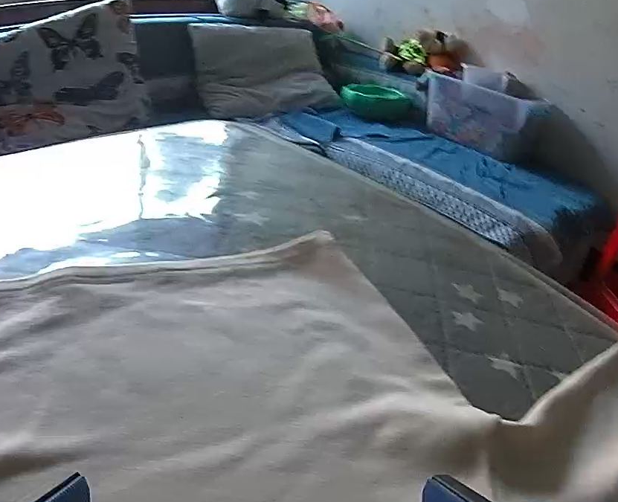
Q1. If I'm looking through this camera, how far away is the spot at pixel column 50, row 53?
A1. ~163cm

Q2. From where this photo was taken, how far away is the spot at pixel column 593, row 387?
A2. ~30cm

Q3. Distance of the spot at pixel column 17, row 72 from the lens?
A3. ~157cm

Q4. Identify whichever of the spot at pixel column 413, row 184 and the spot at pixel column 369, row 197 lies farther from the camera.
A4. The spot at pixel column 413, row 184

Q5. I'd like the distance from the camera to the spot at pixel column 229, row 48.
A5. ~211cm

